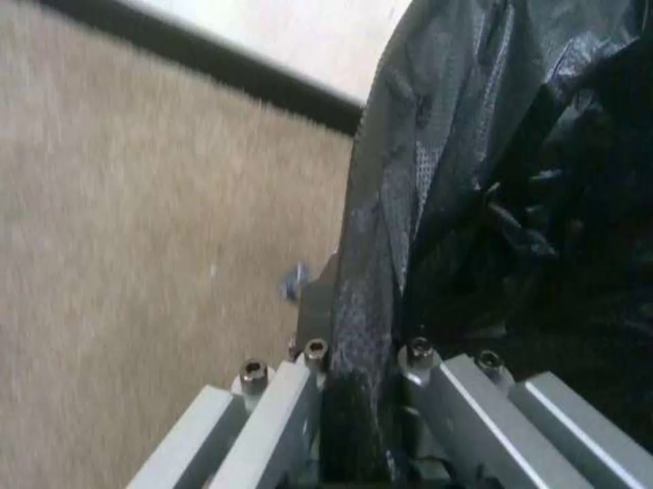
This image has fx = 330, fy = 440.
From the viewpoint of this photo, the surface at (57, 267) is 34.4 centimetres away.
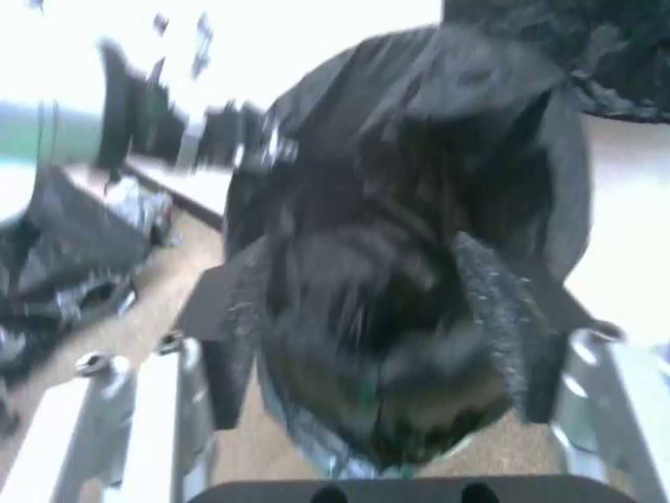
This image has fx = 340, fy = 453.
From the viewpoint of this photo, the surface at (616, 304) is 47.6 centimetres away.
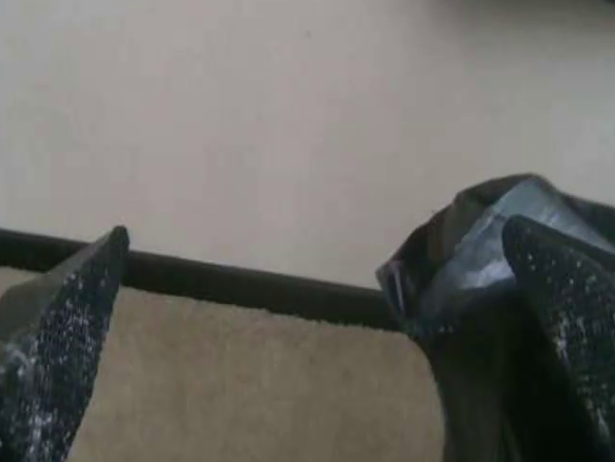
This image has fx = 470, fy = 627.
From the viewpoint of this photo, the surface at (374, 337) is 71.0 centimetres away.
